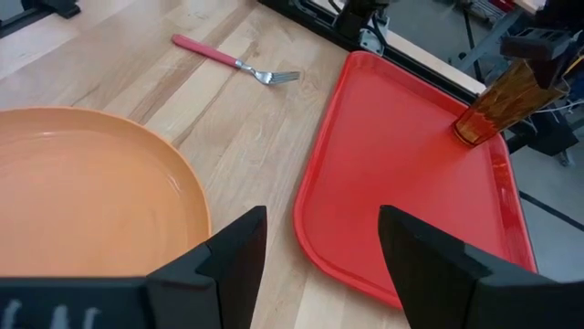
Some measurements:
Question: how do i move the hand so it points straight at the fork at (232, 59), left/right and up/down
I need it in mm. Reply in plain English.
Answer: To line the gripper up with the fork at (232, 59), it should move 100mm left and 50mm up.

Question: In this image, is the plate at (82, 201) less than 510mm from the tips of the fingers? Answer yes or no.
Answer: yes

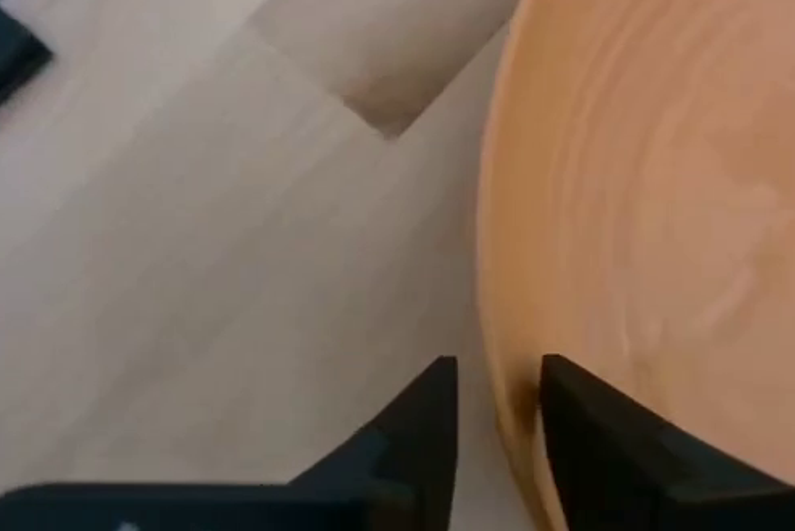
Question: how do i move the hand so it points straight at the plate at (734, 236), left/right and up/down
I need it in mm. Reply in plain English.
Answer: To line the gripper up with the plate at (734, 236), it should move 55mm right and 25mm up.

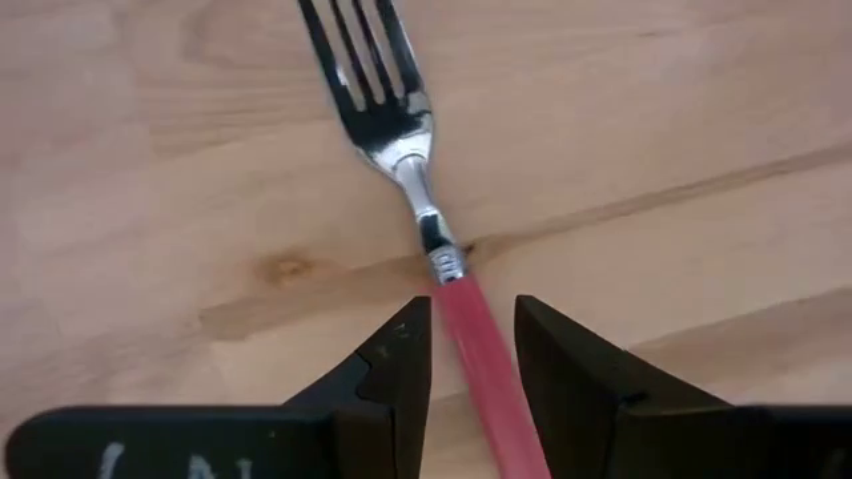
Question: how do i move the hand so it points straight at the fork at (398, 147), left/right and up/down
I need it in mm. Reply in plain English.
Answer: To line the gripper up with the fork at (398, 147), it should move 21mm left and 37mm up.

